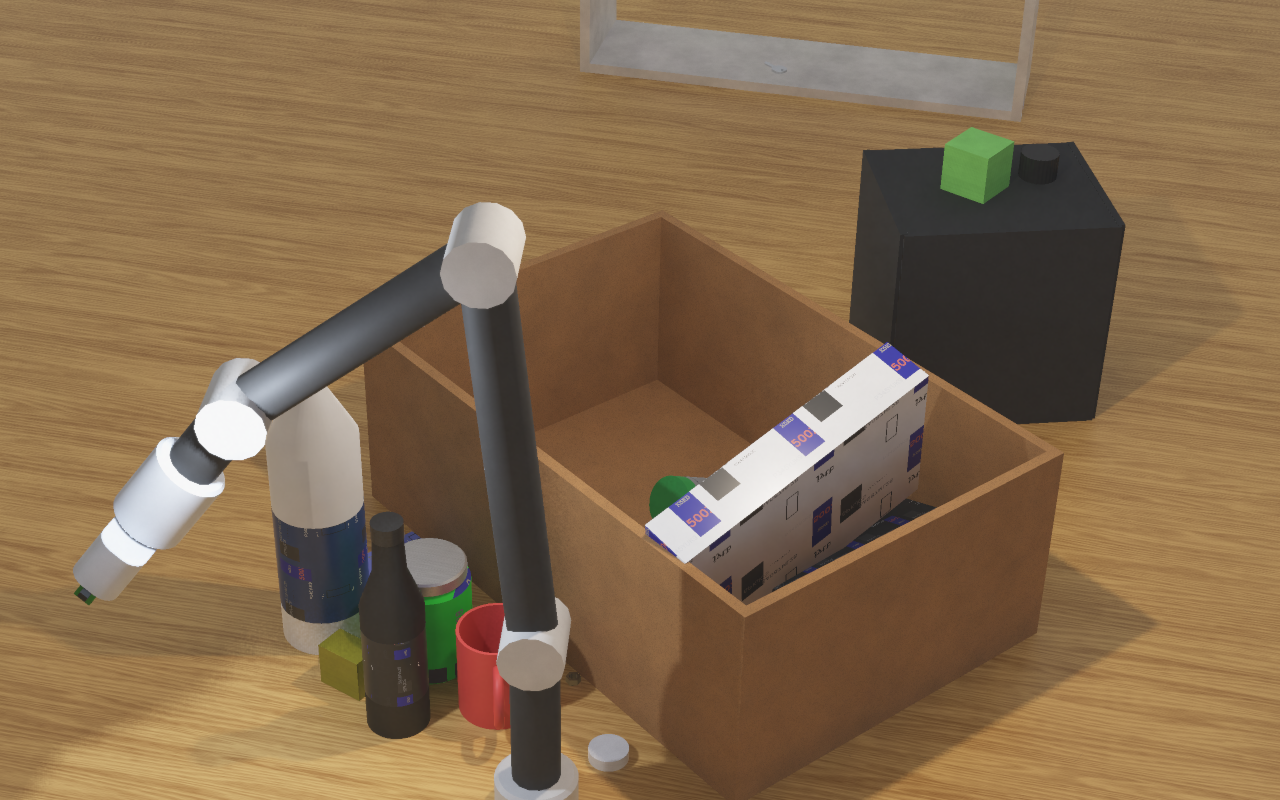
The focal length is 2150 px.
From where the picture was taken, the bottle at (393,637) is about 1.94 meters away.
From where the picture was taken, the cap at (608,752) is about 1.98 meters away.
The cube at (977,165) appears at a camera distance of 2.36 meters.
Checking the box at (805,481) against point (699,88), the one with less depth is the box at (805,481).
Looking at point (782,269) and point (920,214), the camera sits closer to point (920,214).
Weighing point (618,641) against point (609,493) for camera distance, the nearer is point (618,641).
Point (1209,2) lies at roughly 3.49 meters from the camera.
